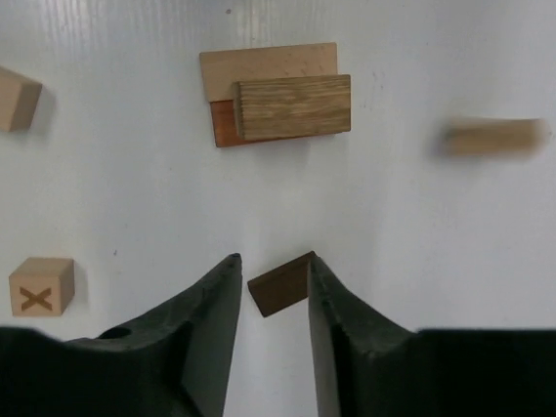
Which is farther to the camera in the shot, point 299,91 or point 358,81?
point 358,81

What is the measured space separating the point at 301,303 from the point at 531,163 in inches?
9.10

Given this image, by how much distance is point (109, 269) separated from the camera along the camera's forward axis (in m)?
0.286

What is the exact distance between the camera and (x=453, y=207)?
12.70 inches

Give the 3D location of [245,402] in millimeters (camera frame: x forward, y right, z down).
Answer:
(345, -29, 177)

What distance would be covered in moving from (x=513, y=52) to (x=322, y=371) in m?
0.310

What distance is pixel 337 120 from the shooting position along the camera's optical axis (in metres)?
0.207

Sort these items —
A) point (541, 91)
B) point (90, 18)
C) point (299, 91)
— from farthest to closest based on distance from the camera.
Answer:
point (541, 91)
point (90, 18)
point (299, 91)

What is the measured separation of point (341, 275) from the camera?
32.3cm

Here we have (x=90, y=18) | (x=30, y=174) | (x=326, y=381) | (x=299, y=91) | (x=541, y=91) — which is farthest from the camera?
(x=541, y=91)

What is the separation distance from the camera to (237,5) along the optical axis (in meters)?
0.248

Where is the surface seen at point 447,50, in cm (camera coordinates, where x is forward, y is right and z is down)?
(28.1, 12.5, -11.7)

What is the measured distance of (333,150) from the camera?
289 millimetres

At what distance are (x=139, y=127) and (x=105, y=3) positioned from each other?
75 millimetres

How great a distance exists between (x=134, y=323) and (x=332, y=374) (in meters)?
0.045

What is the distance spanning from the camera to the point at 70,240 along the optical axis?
10.79 inches

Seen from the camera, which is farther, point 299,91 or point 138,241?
point 138,241

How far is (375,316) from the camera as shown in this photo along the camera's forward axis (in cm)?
8.7

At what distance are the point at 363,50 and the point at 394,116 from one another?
5.4 centimetres

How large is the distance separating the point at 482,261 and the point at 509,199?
0.060 m

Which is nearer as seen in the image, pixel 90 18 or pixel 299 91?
pixel 299 91

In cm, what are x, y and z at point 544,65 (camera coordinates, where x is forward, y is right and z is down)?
(29.9, 21.2, -11.3)

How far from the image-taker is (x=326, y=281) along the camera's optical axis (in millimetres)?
112
